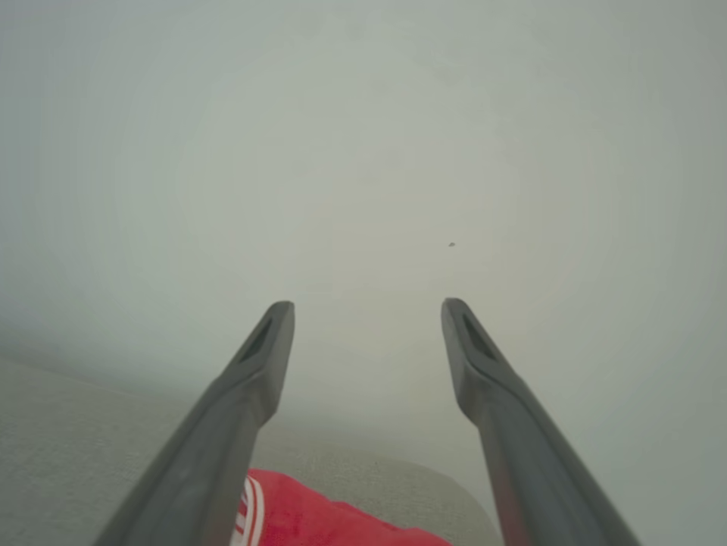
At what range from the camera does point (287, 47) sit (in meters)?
0.354

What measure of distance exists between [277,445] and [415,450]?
0.705ft

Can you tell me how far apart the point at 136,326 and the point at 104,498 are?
23.8 cm

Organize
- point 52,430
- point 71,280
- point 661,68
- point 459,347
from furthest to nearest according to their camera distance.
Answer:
point 71,280 → point 661,68 → point 52,430 → point 459,347

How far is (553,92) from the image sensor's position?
0.352m

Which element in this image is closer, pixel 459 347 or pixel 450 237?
pixel 459 347

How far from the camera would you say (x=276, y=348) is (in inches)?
3.64

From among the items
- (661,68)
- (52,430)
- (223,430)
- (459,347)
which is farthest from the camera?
(661,68)

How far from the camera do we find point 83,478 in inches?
9.78

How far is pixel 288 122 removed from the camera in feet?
1.218

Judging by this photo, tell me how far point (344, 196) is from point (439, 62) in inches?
5.94

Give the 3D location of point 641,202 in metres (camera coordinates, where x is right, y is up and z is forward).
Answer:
(0.291, 0.074, 0.374)

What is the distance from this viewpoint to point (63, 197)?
400 millimetres

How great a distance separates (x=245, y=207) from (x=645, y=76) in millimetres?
411

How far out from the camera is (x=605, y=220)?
382 millimetres

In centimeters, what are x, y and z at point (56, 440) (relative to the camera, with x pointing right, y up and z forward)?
(-22.9, -12.5, 26.9)

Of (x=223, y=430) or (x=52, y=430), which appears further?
(x=52, y=430)

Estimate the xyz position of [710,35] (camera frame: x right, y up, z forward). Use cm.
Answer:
(32.6, 22.5, 33.0)

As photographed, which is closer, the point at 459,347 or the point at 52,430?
the point at 459,347

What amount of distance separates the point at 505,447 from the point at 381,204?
34.0 cm

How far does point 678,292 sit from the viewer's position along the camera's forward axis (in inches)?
15.69

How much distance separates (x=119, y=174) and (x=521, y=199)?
412mm

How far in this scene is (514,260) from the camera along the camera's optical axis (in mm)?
399
